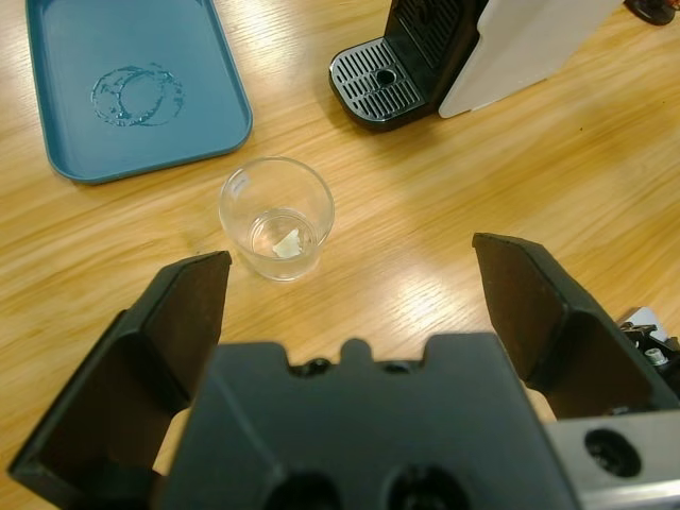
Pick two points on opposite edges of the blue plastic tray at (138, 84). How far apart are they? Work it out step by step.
Actual span ≈ 17.2 cm
Edge pixels: (38, 95), (233, 62)
Apparent span = √((233 − 38)² + (95 − 62)²) = 198 px
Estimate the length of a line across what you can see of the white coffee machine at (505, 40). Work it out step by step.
Actual span ≈ 27.0 cm
Edge pixels: (330, 77), (603, 20)
Apparent span = √((603 − 330)² + (77 − 20)²) = 279 px
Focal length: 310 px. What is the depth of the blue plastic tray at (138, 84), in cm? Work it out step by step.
Distance from the camera = focal length × actual span ÷ apparent span = 310 × 17.2 ÷ 198 = 26.9 cm
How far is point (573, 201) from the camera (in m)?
0.34
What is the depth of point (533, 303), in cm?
8.3
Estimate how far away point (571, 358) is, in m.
0.08
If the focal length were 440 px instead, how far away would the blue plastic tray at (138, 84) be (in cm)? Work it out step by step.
Distance from the camera = focal length × actual span ÷ apparent span = 440 × 17.2 ÷ 198 = 38.2 cm
